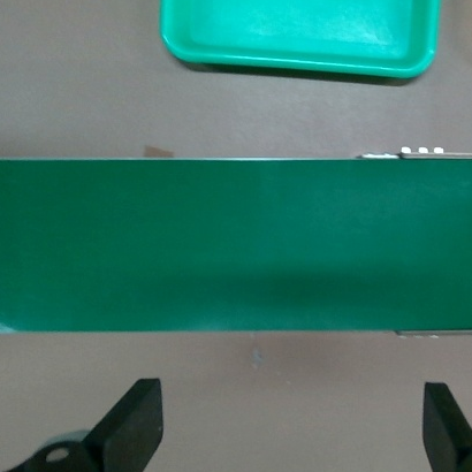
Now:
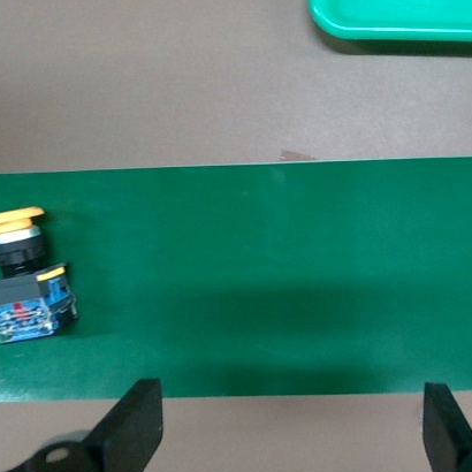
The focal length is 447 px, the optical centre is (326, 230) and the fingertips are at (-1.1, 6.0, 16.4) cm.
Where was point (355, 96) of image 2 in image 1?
[202, 104]
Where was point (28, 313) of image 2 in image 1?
out of view
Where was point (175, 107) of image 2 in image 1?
[58, 107]
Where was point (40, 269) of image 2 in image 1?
out of view
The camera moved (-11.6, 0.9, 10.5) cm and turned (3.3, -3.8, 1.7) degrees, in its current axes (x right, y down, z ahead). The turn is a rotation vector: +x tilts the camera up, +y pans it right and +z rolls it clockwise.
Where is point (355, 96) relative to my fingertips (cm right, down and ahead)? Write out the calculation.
Same point in image 1: (202, 104)
Lens distortion: small
With the camera's turn undone = (202, 104) rotated by (-3.3, 3.8, -1.7) degrees = (232, 136)
Disparity in x = 232 - 355 = -123 px
Pixels from centre = 232 - 326 = -94 px
Depth = (focal length · move right - pixels from centre · move ahead) / disparity = (447 · (-11.6) - (-94) · 10.5) / (-123) = (-5185.2 - (-987)) / (-123) = -4198.2 / (-123) = 34.1 cm
Right of the camera = (x - centre x) · depth / focal length = (355 - 326) · 34.1 / 447 = 2.2 cm
Down from the camera = (y - centre y) · depth / focal length = (96 - 230) · 34.1 / 447 = -10.2 cm
Offset = (right, down, depth) - fingertips = (2.2, -10.2, 34.1) - (-1.1, 6.0, 16.4) = (3.3, -16.2, 17.7) cm
Is that point where the fingertips would close? no
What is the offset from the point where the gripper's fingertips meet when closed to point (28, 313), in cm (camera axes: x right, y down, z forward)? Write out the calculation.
Same point in image 1: out of view, so can't triangulate
Depth ≈ 26.6 cm
Right of the camera ≈ -18.0 cm
Down from the camera ≈ 5.0 cm
Offset = (right, down, depth) - fingertips = (-18.0, 5.0, 26.6) - (-1.1, 6.0, 16.4) = (-16.9, -1.0, 10.2) cm
Is that point where the fingertips would close? no
